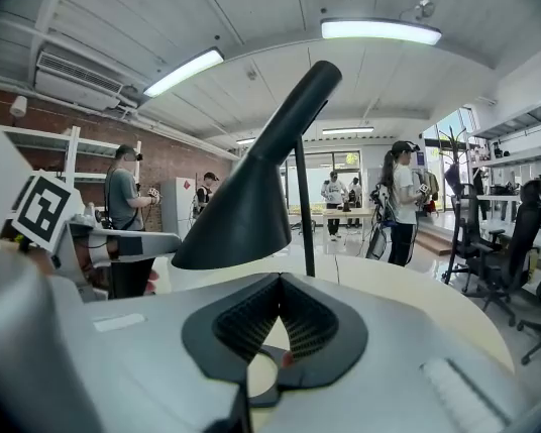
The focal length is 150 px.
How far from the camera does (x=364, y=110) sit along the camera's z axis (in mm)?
2093

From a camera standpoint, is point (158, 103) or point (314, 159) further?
point (314, 159)

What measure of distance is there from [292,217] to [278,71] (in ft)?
12.11

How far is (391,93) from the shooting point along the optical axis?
1484 mm

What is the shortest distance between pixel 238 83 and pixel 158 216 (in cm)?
259.7

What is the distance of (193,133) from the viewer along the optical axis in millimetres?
3204

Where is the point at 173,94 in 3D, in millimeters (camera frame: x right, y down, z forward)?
(-1521, -1788, 1680)

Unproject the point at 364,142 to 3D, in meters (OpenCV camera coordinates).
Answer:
(2.544, -1.955, 3.381)

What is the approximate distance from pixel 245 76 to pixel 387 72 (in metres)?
1.87

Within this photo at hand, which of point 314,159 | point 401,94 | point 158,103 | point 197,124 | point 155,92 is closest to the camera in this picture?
point 155,92

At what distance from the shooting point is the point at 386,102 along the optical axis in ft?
5.71

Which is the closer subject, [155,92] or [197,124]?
[155,92]

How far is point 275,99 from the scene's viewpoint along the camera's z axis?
205.8cm

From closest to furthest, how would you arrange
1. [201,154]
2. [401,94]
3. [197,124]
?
[401,94], [197,124], [201,154]

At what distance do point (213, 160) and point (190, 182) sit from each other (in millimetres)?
1598

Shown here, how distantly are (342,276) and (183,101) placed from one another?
3.01m

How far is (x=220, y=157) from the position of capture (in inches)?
166.02

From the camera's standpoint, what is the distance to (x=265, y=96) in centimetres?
197.5

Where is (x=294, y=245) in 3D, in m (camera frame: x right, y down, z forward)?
(0.453, 0.570, 2.918)

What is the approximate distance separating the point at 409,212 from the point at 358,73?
72.01 inches

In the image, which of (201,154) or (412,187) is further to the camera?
(201,154)

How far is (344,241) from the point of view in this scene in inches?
111.93

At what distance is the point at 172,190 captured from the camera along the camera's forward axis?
7.812ft
